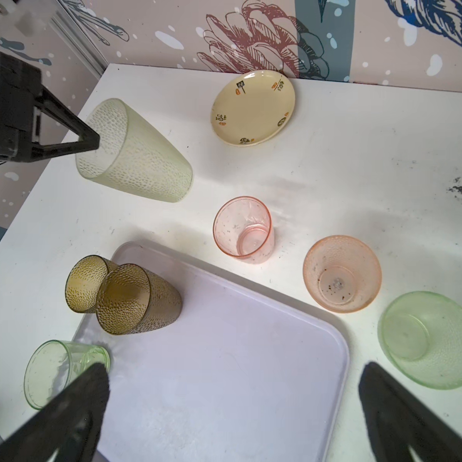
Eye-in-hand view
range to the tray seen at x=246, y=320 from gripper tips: 0.262 metres
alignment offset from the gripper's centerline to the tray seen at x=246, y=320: right 0.015 metres and down 0.170 metres
